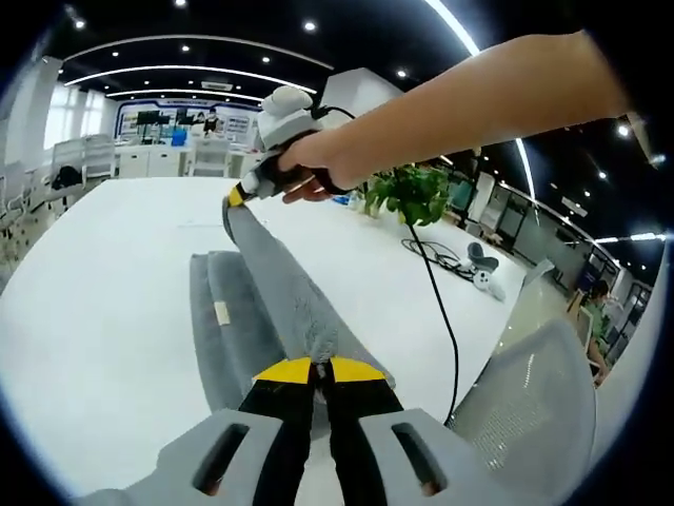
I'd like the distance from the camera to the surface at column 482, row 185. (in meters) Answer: 4.813 meters
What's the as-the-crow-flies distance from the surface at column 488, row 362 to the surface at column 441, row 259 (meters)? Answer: 0.451 meters
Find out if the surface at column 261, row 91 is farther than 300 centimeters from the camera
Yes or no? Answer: Yes
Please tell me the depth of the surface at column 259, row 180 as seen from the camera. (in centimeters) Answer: 27.1 centimeters
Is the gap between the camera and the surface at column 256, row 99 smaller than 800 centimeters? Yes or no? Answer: Yes
